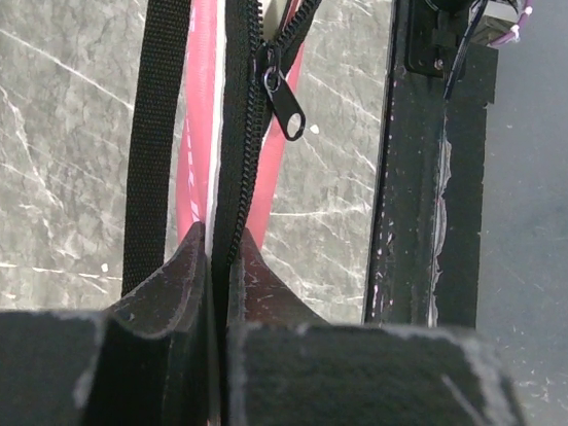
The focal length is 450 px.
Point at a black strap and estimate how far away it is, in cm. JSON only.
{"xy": [168, 9], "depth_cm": 16.1}
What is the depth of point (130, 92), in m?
0.42
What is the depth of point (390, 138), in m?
0.47
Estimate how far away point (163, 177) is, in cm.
17.8
